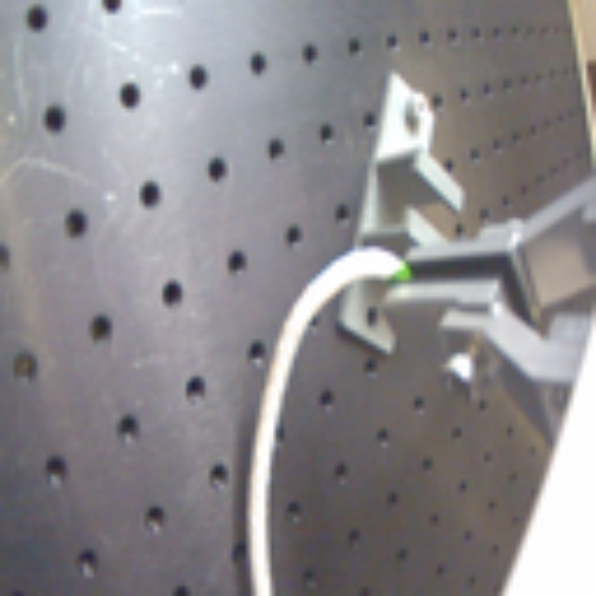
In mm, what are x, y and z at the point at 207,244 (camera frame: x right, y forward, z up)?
(-31, 157, 14)

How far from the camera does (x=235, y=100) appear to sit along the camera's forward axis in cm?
16.2

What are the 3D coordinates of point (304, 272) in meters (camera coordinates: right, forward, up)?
(0.001, 0.181, 0.008)

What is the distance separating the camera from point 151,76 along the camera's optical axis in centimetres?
14.4

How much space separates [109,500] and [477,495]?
0.648 ft

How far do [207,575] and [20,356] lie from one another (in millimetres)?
83

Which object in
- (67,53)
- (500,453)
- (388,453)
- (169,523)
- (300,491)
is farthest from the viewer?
(500,453)

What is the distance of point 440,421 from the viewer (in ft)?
0.76

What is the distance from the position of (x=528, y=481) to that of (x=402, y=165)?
0.20 m

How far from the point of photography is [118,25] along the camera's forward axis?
0.449 ft

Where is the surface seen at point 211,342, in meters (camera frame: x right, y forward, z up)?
(-0.030, 0.159, -0.010)

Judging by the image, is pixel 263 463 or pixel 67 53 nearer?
pixel 67 53

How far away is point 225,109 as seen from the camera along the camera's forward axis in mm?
160

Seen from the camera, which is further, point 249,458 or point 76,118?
point 249,458

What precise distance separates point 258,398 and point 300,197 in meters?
0.06

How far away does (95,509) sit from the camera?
5.33 inches

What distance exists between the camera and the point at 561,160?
31.4cm

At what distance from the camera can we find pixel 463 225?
0.784 feet

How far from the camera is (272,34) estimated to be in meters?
0.17

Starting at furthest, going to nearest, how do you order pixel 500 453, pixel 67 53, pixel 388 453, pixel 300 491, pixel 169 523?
pixel 500 453 → pixel 388 453 → pixel 300 491 → pixel 169 523 → pixel 67 53

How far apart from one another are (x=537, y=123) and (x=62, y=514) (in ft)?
1.02

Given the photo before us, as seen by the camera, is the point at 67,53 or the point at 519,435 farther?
the point at 519,435

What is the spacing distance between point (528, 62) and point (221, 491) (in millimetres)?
274
